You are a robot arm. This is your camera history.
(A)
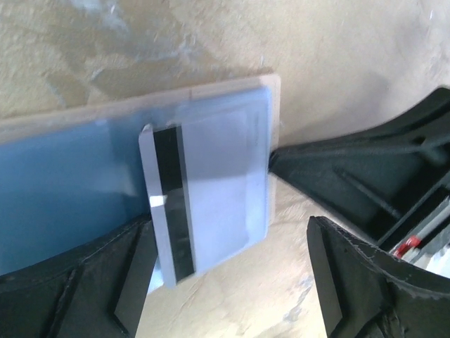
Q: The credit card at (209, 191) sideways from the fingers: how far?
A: Left 12 mm.
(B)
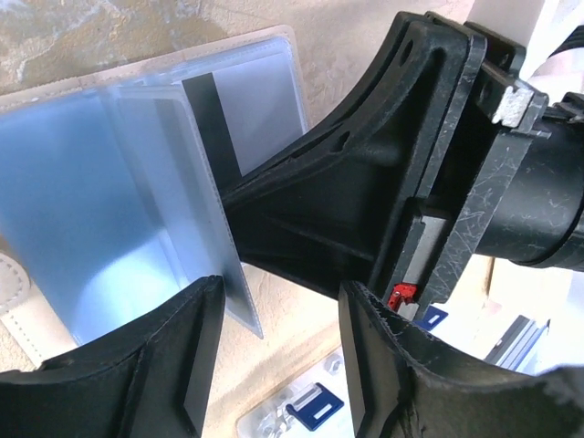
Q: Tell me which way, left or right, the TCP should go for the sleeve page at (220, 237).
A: Left.
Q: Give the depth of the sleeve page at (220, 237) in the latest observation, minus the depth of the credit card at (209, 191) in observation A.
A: -27 mm.
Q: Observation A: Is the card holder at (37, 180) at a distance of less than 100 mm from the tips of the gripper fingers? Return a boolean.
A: True
